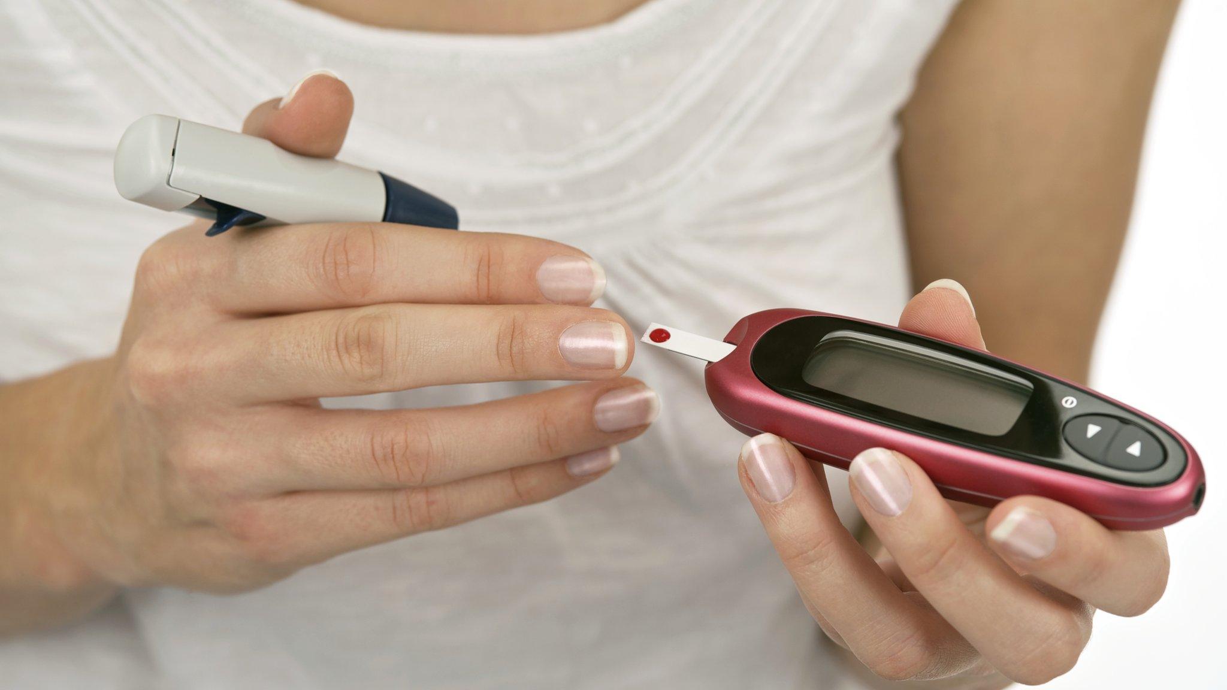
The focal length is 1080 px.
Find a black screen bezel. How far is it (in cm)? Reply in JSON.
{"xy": [1015, 445], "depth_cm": 21.5}
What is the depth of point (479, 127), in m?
0.30
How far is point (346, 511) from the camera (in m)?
0.25
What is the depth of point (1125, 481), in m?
0.21
